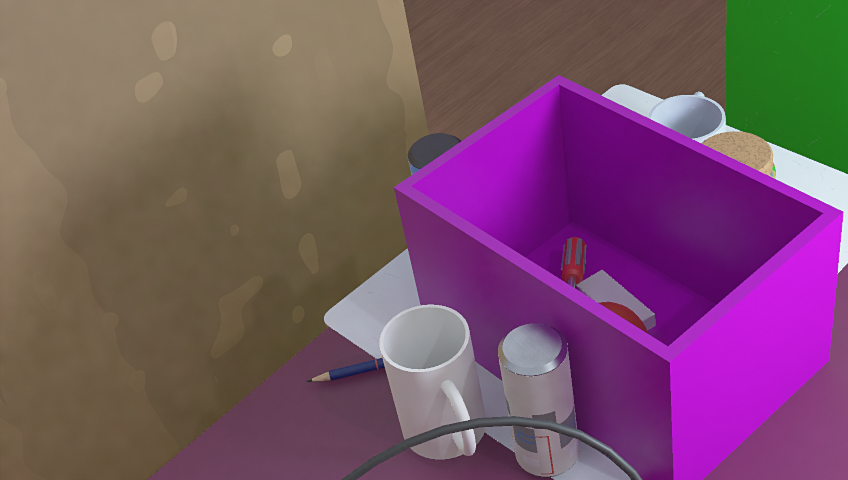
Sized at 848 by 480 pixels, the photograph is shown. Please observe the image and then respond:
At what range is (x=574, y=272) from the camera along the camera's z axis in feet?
3.64

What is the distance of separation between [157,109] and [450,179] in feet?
1.46

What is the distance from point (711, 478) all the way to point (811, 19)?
2.246 ft

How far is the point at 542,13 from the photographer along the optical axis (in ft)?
9.68

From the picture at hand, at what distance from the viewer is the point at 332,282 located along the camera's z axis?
169.4cm

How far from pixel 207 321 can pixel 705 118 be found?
68.7 centimetres

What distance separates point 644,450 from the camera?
0.94 metres

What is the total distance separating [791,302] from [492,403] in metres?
0.27

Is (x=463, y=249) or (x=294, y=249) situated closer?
(x=463, y=249)

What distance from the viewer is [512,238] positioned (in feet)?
3.79

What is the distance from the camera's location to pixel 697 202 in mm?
1038

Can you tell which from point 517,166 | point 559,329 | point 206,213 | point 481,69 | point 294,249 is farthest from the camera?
point 481,69

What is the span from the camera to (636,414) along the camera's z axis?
919 millimetres

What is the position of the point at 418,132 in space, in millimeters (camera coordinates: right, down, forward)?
(-8, -151, 1705)

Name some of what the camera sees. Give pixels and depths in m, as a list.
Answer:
- screwdriver (573, 261): 1.119 m
- mug (434, 386): 0.961 m

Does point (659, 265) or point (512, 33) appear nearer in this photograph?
point (659, 265)

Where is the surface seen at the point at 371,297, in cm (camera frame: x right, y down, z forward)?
(-5.1, 5.6, 118.0)

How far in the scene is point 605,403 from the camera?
94.8 centimetres
